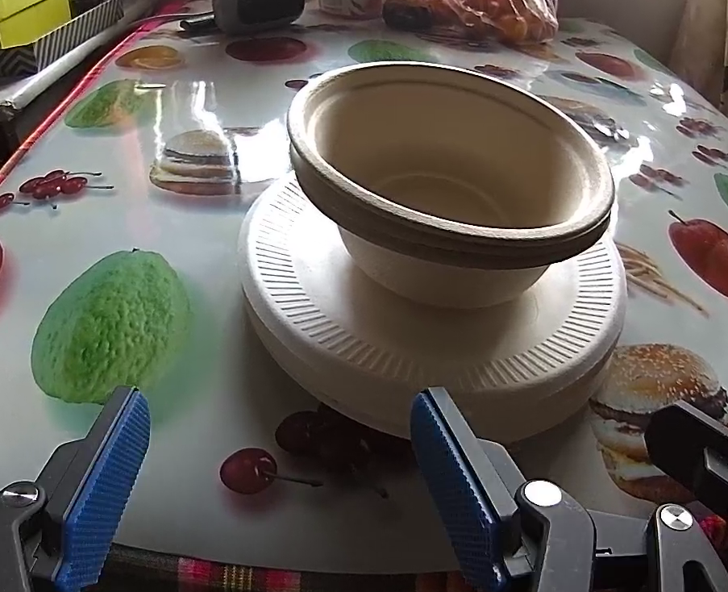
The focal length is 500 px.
Query: At which pixel can you see the table, and how far away, in inches?
Result: (135, 179), 10.8 in
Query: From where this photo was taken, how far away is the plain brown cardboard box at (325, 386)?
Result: I can't see the plain brown cardboard box here.
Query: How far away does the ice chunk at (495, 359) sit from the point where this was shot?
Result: I'd need a view that shows the ice chunk, and this one doesn't.
Query: If I drew a straight line from the point at (182, 389) to the point at (557, 404), how long would it be?
Result: Roughly 5.5 in.
